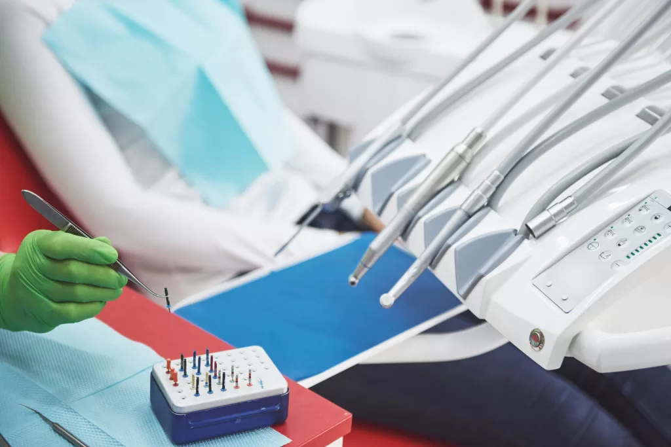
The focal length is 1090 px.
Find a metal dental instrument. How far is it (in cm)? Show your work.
Position in the image: (76, 231)
Endpoints: (22, 191), (164, 297)
Size in the image = sqrt((164 - 22)^2 + (297 - 191)^2) = 177 px
True size ≈ 15.4 cm
Distance = focal length * true size / size in the image = 1090 * 15.4 / 177 = 94.8 cm
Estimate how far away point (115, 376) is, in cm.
102.0
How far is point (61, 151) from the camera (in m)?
1.308
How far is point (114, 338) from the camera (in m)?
1.075
